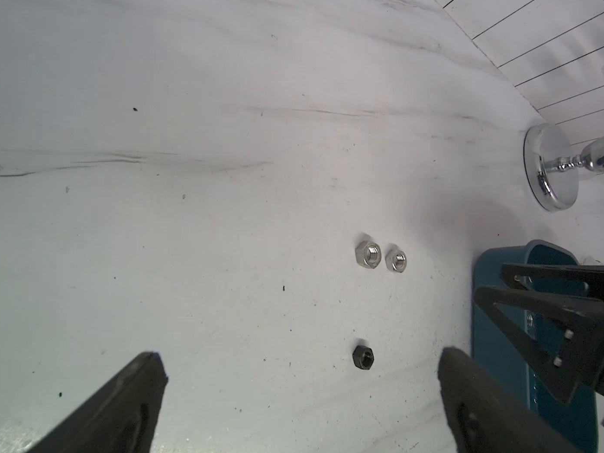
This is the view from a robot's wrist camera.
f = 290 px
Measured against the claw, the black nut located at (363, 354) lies right.
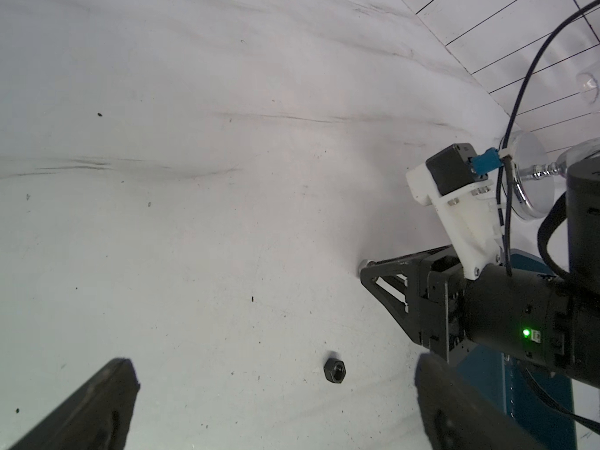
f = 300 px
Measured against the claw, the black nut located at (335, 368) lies right.
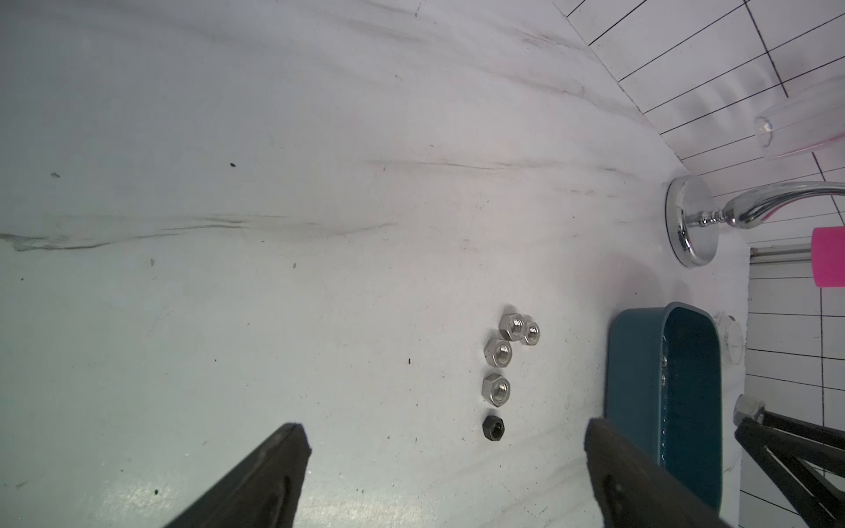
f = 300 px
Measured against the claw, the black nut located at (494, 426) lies right.
